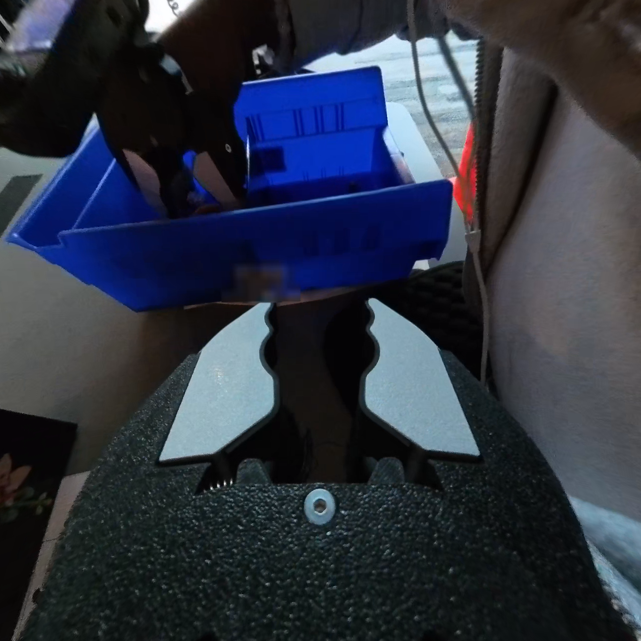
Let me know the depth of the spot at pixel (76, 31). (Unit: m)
0.130 metres
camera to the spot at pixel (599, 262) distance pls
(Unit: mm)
114 millimetres
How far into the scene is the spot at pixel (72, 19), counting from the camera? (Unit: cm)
12.8 centimetres
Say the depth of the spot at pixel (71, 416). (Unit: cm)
22.1 centimetres
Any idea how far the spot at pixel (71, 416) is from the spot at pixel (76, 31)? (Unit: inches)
9.9 inches
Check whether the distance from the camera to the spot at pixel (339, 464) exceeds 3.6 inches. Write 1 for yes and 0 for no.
1
